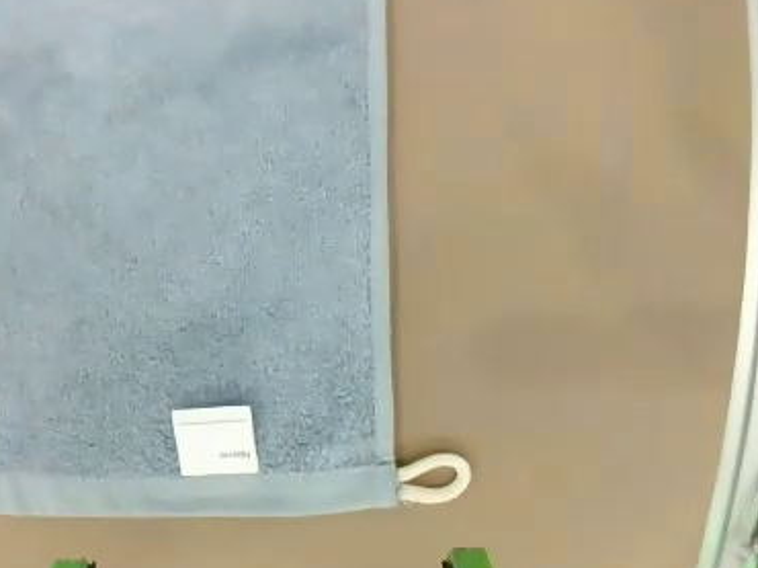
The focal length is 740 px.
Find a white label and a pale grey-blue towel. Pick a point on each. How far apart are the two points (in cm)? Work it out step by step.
White label: at (216, 437), depth ≈ 30.0 cm
Pale grey-blue towel: at (33, 140), depth ≈ 27.0 cm
Gap across the image ≈ 13.6 cm
Depth gap = 30.0 − 27.0 = 3.0 cm
Total distance = √(gap across the image² + depth gap²) = √(13.6² + 3.0²) = 13.9 cm
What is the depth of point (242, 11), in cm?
25.5
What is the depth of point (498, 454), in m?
0.298
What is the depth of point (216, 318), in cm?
28.7
